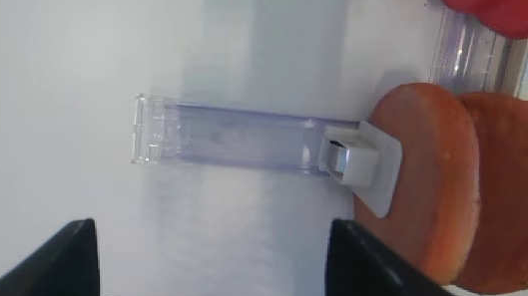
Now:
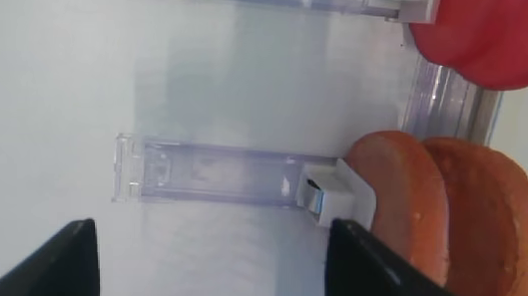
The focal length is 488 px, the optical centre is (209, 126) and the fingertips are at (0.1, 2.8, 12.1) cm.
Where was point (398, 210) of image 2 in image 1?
[426, 155]
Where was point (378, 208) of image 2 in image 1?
[405, 158]
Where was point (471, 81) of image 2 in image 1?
[497, 31]
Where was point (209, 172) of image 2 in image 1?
[229, 136]
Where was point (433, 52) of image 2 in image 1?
[457, 1]
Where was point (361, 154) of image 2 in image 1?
[386, 110]
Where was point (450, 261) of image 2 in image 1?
[482, 205]
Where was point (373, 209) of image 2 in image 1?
[399, 161]
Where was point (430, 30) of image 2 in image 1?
out of view
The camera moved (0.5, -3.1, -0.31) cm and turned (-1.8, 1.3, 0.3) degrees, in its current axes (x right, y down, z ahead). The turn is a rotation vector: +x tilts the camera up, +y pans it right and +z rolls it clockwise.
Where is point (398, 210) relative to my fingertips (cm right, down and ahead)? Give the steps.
Match in image 1: (426, 155)
Lens distortion: small
With the camera's turn undone = (426, 155) rotated by (1.8, -1.3, -0.3) degrees = (413, 138)
Parallax in y = 138 - 210 = -72 px
Pixels from centre = 138 - 126 = 12 px
Depth = (focal length · move down - pixels from centre · move ahead) / parallax = (488 · (-3.1) - 12 · (-0.31)) / (-72) = (-1512.8 - (-3.72)) / (-72) = -1509.08 / (-72) = 21.0 cm
Right of the camera = (x - centre x) · depth / focal length = (398 - 209) · 21.0 / 488 = 8.1 cm
Down from the camera = (y - centre y) · depth / focal length = (210 - 126) · 21.0 / 488 = 3.6 cm
From the fingertips = (right, down, depth) - fingertips = (8.1, 3.6, 21.0) - (0.1, 2.8, 12.1) = (8.0, 0.8, 8.9) cm
Would closing now pinch that exact spot? no
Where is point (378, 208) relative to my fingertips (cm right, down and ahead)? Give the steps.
Match in image 1: (405, 158)
Lens distortion: small
With the camera's turn undone = (405, 158) rotated by (1.8, -1.3, -0.3) degrees = (392, 141)
Parallax in y = 141 - 208 = -67 px
Pixels from centre = 141 - 126 = 15 px
Depth = (focal length · move down - pixels from centre · move ahead) / parallax = (488 · (-3.1) - 15 · (-0.31)) / (-67) = (-1512.8 - (-4.65)) / (-67) = -1508.15 / (-67) = 22.5 cm
Right of the camera = (x - centre x) · depth / focal length = (378 - 209) · 22.5 / 488 = 7.8 cm
Down from the camera = (y - centre y) · depth / focal length = (208 - 126) · 22.5 / 488 = 3.8 cm
From the fingertips = (right, down, depth) - fingertips = (7.8, 3.8, 22.5) - (0.1, 2.8, 12.1) = (7.7, 1.0, 10.4) cm
Would closing now pinch that exact spot? no
